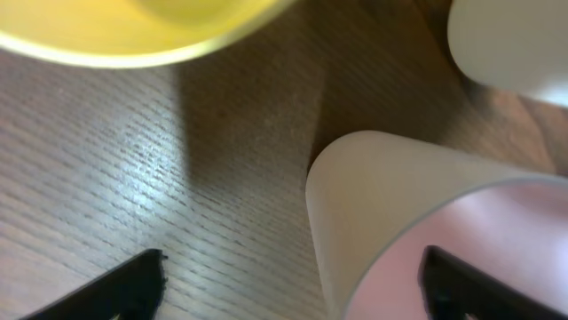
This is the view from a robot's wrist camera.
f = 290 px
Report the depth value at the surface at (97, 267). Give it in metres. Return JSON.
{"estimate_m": 0.145}

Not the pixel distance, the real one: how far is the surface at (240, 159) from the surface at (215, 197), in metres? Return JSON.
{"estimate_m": 0.023}

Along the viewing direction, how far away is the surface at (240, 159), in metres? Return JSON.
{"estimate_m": 0.139}

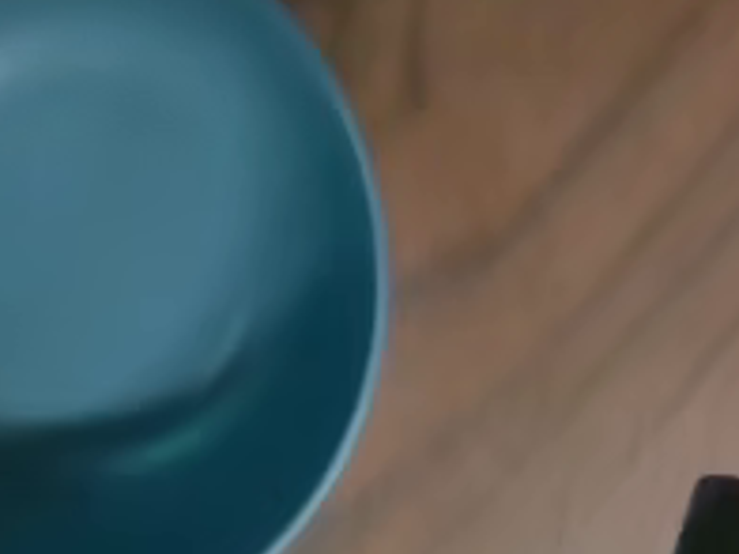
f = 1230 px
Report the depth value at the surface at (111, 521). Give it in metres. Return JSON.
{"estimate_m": 0.306}

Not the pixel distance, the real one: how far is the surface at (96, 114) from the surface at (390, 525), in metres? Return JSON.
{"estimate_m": 0.126}

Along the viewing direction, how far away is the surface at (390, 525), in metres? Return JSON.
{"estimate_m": 0.319}

